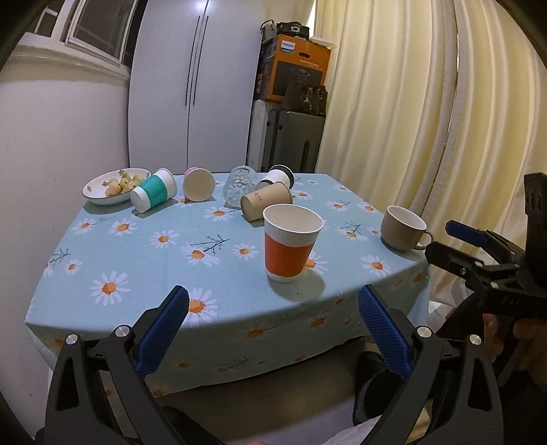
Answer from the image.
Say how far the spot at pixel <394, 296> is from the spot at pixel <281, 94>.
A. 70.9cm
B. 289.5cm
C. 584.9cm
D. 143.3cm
D
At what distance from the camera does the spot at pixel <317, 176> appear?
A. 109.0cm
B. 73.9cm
B
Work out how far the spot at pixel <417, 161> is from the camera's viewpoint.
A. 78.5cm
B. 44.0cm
A
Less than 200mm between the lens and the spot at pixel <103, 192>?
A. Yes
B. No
B
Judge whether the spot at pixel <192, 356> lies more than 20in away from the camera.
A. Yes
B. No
B
